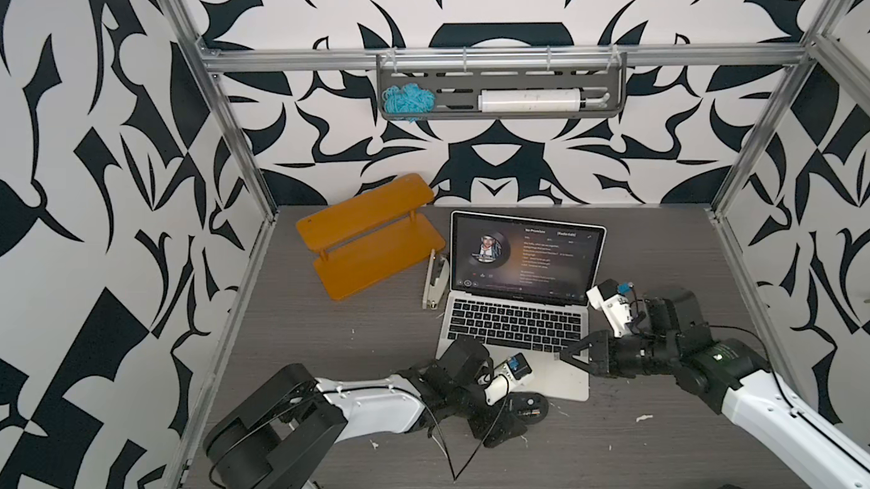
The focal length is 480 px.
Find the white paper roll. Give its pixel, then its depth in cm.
(555, 103), 91.5 cm
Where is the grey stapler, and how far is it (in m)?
(438, 268), 1.076 m
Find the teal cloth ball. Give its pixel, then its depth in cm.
(412, 102), 92.1 cm
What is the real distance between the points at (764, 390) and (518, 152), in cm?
76.2
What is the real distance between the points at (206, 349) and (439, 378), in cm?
60.0
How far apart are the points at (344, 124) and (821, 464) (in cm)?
100.7
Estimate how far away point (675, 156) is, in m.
1.15
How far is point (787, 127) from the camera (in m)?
1.02
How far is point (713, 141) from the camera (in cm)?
111.9
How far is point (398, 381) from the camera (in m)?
0.66
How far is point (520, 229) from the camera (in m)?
0.93
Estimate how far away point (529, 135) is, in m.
1.11
